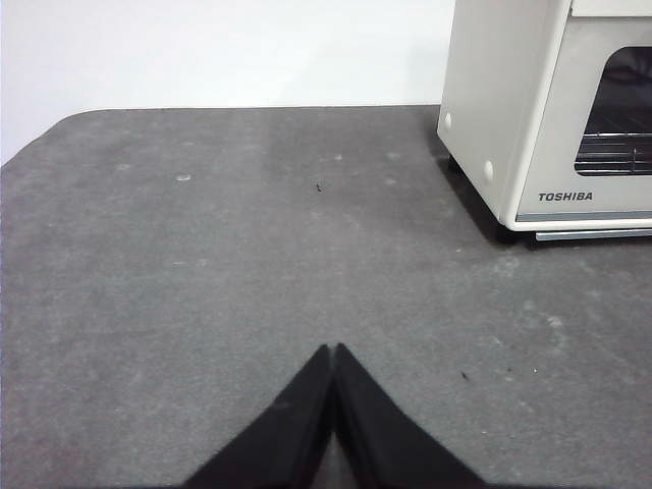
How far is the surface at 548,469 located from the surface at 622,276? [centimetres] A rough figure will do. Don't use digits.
Twenty centimetres
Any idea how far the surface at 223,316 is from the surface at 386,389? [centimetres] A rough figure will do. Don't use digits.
Twelve centimetres
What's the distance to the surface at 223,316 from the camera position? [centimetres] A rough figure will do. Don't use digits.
Thirty-two centimetres
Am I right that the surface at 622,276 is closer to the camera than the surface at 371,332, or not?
No
